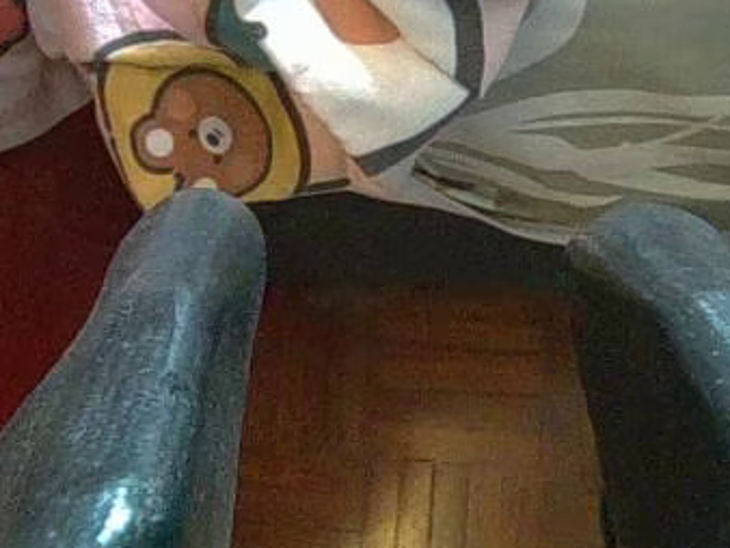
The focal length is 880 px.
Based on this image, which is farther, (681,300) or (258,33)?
(258,33)

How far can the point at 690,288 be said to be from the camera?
75 mm

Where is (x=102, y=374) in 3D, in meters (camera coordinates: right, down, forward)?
(-0.019, 0.007, 0.064)

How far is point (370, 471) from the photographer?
637 millimetres

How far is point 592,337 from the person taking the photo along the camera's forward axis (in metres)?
0.094

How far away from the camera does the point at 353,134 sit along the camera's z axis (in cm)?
24.3

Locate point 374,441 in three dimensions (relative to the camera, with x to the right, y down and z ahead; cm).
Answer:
(0.7, 12.1, 64.0)

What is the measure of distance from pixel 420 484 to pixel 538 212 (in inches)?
12.02

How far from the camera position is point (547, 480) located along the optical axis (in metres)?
0.603

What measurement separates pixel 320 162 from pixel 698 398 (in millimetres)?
233

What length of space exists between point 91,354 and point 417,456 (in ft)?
1.902

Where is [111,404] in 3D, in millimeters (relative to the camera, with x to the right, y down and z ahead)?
(-18, 9, 61)

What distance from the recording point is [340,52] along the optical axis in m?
0.234

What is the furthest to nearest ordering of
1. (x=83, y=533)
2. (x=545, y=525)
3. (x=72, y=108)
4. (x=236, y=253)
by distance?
(x=545, y=525) → (x=72, y=108) → (x=236, y=253) → (x=83, y=533)

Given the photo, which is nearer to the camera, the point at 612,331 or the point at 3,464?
the point at 3,464

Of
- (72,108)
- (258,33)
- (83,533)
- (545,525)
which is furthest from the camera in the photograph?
(545,525)

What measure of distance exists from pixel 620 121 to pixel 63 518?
283 mm

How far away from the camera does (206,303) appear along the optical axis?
0.073 meters

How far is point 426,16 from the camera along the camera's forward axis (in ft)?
0.756

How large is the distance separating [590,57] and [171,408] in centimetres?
24.8

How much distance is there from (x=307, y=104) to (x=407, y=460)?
436 millimetres

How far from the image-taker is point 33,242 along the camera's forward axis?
396 mm

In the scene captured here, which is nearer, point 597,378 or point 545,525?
point 597,378
